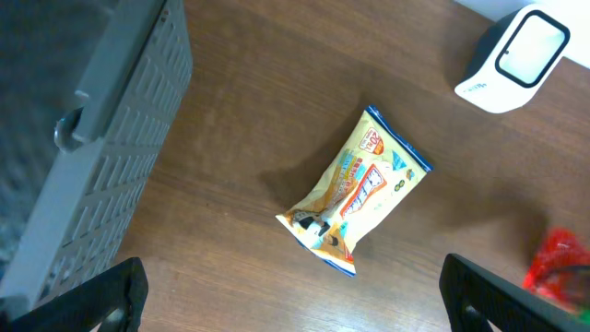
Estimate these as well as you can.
Operator: left or right to line up w/ the yellow snack packet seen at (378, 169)? Reply in plain English.
Robot: Looks like right.
Operator: The yellow snack packet — how far ahead of the fingertips along the approach axis? Reply in plain English.
Robot: Approx. 11.8 in.
